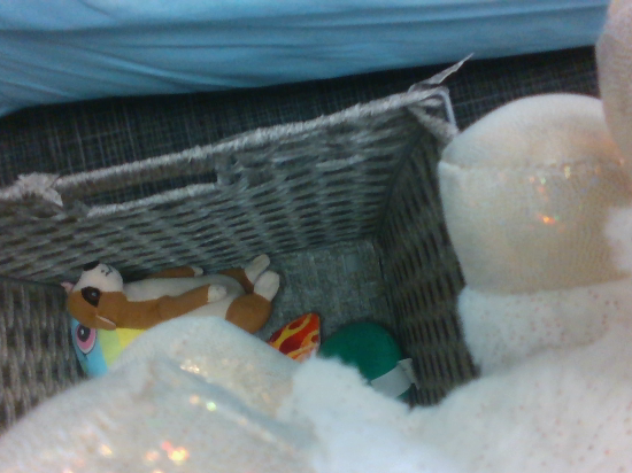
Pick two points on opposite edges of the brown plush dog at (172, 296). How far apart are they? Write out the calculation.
Actual span ≈ 17.4 cm
Endpoints: (67, 301), (275, 293)
Span in the image = sqrt((275 - 67)^2 + (301 - 293)^2) = 208 px
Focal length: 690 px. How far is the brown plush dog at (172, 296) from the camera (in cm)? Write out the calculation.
Depth = focal length * actual span / span in the image = 690 * 17.4 / 208 = 57.7 cm
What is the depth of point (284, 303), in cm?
65.0
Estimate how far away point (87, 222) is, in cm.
43.6
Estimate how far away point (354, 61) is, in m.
0.531
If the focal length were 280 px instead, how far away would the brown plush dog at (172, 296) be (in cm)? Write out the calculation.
Depth = focal length * actual span / span in the image = 280 * 17.4 / 208 = 23.4 cm
